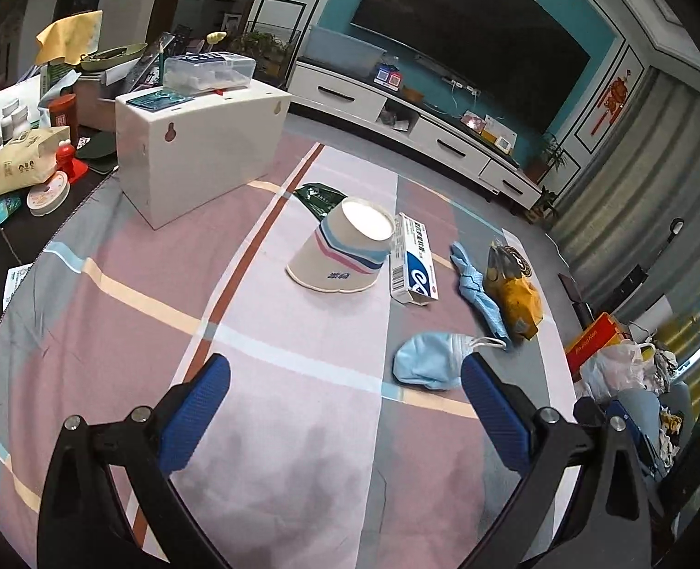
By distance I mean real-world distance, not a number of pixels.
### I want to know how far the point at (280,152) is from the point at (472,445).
46.9 centimetres.

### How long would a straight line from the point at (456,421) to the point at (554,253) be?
258.5 centimetres.

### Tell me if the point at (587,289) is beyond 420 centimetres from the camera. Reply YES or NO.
NO.

